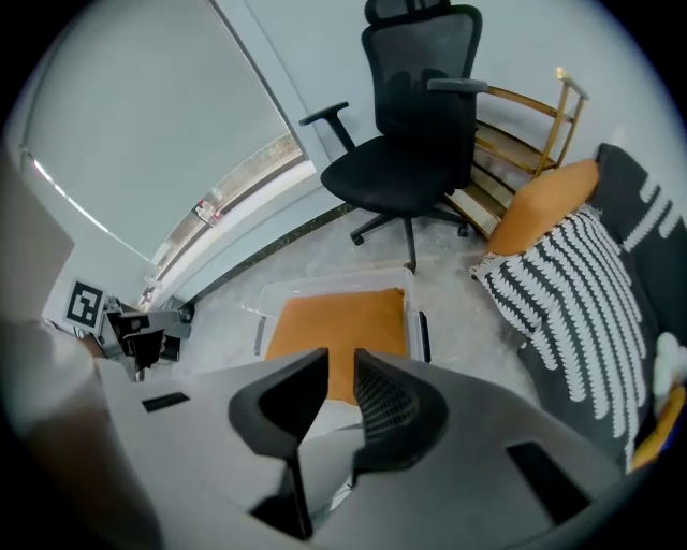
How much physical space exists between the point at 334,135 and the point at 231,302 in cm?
132.0

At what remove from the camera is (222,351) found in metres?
0.93

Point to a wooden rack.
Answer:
[517, 148]

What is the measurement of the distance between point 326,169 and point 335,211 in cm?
43.8

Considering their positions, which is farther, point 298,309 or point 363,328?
point 298,309

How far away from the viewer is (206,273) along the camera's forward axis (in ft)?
3.51

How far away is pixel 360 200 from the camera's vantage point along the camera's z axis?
20.53 inches

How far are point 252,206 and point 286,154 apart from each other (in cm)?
43.7

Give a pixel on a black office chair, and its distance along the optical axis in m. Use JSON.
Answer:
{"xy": [413, 129], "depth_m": 0.530}

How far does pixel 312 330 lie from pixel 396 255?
565 millimetres

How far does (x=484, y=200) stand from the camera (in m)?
0.65

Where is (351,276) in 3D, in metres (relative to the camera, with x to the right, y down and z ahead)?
(0.025, 0.012, 0.532)

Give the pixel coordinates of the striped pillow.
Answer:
(570, 290)

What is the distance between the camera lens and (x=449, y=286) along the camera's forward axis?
0.67 meters

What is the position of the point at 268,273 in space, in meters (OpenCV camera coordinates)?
(-0.539, 0.003, 1.108)

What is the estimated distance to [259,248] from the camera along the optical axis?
1.10m

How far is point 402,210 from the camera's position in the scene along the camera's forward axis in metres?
0.43

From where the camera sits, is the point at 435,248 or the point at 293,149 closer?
the point at 435,248

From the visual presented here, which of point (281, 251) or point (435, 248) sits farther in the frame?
point (281, 251)

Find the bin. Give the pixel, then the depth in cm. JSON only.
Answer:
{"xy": [334, 283], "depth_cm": 56.3}

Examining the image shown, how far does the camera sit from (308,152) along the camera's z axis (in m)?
0.72
